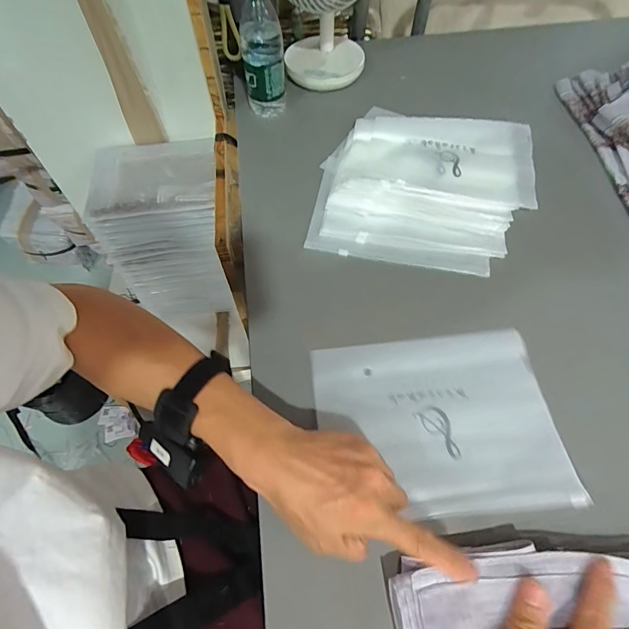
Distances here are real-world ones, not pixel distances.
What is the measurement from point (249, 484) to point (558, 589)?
248 millimetres

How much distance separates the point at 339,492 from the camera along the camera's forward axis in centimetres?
29.0

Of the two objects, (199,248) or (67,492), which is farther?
(199,248)

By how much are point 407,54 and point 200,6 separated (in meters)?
0.345

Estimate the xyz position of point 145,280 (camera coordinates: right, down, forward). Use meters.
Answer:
(-0.325, -0.066, 0.756)

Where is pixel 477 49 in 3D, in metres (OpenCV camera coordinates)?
(0.288, -0.468, 0.692)

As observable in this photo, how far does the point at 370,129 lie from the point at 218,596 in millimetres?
611

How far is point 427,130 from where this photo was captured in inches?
22.67

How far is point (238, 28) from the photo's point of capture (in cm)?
58.5

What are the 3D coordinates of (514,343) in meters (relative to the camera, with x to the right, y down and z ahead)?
(0.214, 0.031, 0.420)

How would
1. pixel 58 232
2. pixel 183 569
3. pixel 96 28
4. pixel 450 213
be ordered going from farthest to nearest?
pixel 58 232 → pixel 96 28 → pixel 450 213 → pixel 183 569

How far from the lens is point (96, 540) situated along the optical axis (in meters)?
0.324

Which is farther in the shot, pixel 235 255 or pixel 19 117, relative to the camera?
pixel 19 117

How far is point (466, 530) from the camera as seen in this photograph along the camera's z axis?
1.108ft

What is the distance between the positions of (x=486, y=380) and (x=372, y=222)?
0.764 feet

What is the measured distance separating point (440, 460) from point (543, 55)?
0.747 metres

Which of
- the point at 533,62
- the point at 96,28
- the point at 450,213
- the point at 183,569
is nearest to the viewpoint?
the point at 183,569

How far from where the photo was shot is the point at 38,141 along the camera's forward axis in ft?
2.479

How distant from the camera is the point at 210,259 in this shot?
0.722 metres

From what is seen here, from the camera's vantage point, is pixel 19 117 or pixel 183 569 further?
pixel 19 117

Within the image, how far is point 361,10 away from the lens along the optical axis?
705 mm

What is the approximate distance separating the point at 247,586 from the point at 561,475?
1.093ft

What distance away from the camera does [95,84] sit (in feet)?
2.107
